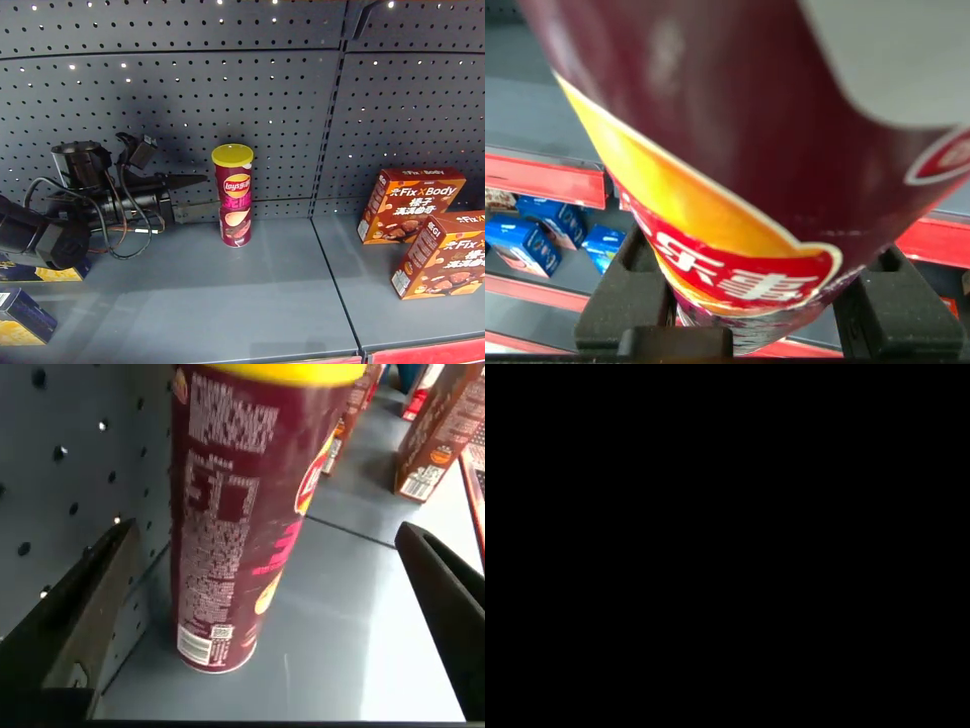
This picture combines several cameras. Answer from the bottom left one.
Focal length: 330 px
The surface at column 433, row 594 sits 10.1 centimeters from the camera.
Of the surface at column 197, row 643 and the can @ column 237, row 515, the shallower in depth is the can @ column 237, row 515.
Going straight from the surface at column 433, row 594 to the can @ column 237, row 515 covers 7.2 centimeters.
